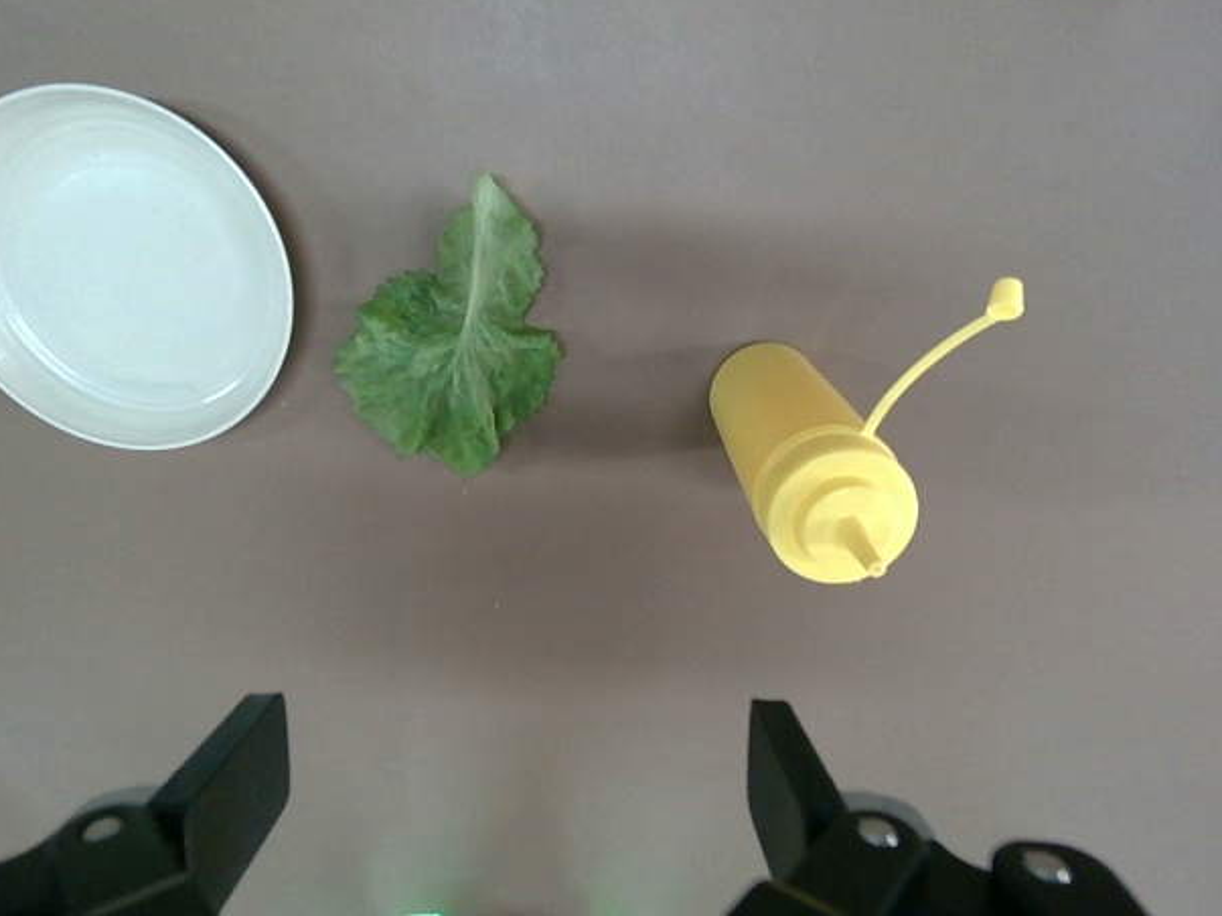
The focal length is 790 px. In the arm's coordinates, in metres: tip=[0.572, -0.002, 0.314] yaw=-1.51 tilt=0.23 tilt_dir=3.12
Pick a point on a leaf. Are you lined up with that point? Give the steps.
Leaf: pixel (444, 367)
Spot straight below the gripper: (564, 352)
Gap right in the image ~ -0.068 m
Gap up in the image ~ -0.005 m
Image right, in the arm's axes = (cos(yaw), sin(yaw)) = (cos(-1.51), sin(-1.51)) = (0.061, -0.998)
Image up, in the arm's axes = (-sin(yaw), cos(yaw)) = (0.998, 0.061)
Move = gap right * image right + gap up * image up = -0.068 * (0.061, -0.998) + (-0.005) * (0.998, 0.061) = (-0.009, 0.068) m
Target = tip + move = (0.572, -0.002) + (-0.009, 0.068) = (0.563, 0.066) m
Length of the move = sqrt((-0.009)**2 + 0.068**2) = 0.069 m
Lined up (within 0.02 m)? 0.069 >= 0.02, so no
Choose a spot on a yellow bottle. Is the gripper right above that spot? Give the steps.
Yellow bottle: pixel (831, 495)
Spot straight below the gripper: (564, 352)
Gap right in the image ~ 0.109 m
Gap up in the image ~ -0.017 m
Image right, in the arm's axes = (cos(yaw), sin(yaw)) = (cos(-1.51), sin(-1.51)) = (0.061, -0.998)
Image up, in the arm's axes = (-sin(yaw), cos(yaw)) = (0.998, 0.061)
Move = gap right * image right + gap up * image up = 0.109 * (0.061, -0.998) + (-0.017) * (0.998, 0.061) = (-0.010, -0.110) m
Target = tip + move = (0.572, -0.002) + (-0.010, -0.110) = (0.562, -0.112) m
Length of the move = sqrt((-0.010)**2 + (-0.110)**2) = 0.110 m
Lined up (within 0.02 m)? 0.110 >= 0.02, so no
